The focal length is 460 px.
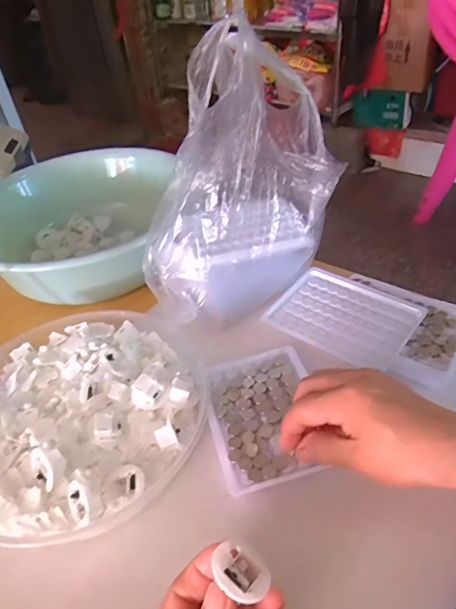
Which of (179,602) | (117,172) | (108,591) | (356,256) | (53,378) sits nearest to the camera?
(179,602)

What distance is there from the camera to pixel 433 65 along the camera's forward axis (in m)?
1.965

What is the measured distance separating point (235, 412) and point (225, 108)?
25.6 cm

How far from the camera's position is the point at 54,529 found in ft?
1.085

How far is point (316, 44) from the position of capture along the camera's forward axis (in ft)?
7.458

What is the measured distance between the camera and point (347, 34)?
82.36 inches

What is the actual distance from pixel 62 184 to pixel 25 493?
0.448 m

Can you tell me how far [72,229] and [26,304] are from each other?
165mm

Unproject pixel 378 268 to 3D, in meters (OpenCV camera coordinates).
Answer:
(0.526, -0.126, 1.616)

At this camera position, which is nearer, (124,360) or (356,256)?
(124,360)

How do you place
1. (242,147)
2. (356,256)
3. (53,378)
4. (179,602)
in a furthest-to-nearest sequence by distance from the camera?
(356,256), (53,378), (242,147), (179,602)

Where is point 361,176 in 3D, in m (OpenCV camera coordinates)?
(0.691, -0.662, 2.396)

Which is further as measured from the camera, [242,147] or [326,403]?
[242,147]

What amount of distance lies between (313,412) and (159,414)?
14.0cm

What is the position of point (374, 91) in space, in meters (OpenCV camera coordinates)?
(0.692, -1.001, 2.183)

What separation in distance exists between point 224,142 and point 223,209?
5.5cm

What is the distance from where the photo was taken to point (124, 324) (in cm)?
46.2

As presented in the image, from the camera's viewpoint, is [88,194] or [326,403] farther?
[88,194]

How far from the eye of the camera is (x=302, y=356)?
0.433m

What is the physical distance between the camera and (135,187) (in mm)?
696

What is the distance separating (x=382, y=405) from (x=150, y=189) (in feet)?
1.703

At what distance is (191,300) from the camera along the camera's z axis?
1.451ft

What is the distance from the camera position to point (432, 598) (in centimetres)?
29.3
